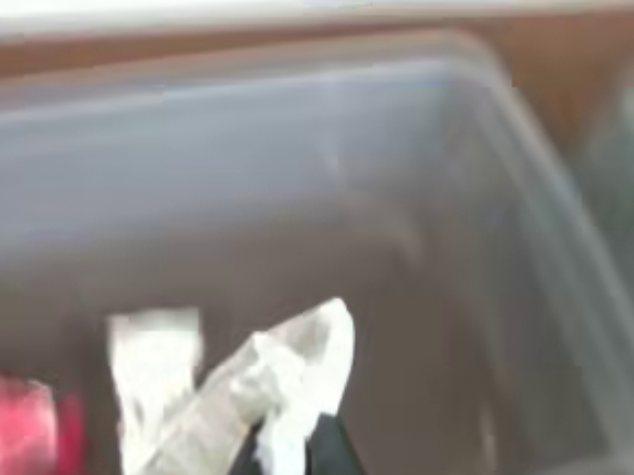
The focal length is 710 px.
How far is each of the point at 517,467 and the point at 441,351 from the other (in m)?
0.061

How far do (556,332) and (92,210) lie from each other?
8.27 inches

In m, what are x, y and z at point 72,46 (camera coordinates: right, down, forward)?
(-0.148, -0.116, 0.421)

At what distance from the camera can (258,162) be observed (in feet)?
1.092

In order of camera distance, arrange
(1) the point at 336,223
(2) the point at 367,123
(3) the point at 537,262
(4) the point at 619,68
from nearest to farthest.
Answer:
(3) the point at 537,262 → (2) the point at 367,123 → (1) the point at 336,223 → (4) the point at 619,68

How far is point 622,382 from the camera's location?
0.837 feet

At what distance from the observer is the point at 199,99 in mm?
294

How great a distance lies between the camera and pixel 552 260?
0.929 ft

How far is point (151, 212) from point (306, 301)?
87 mm

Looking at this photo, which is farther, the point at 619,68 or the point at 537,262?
the point at 619,68

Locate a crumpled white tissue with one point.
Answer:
(238, 402)

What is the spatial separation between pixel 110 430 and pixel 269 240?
0.119 m

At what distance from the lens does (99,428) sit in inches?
12.18

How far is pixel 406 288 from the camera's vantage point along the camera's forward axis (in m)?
0.362

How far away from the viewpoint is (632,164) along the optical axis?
30.3 cm

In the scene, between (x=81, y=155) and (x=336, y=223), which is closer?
(x=81, y=155)

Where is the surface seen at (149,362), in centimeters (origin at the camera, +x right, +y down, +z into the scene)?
(-7.3, 5.4, 30.7)

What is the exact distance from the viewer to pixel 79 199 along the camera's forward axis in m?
0.318
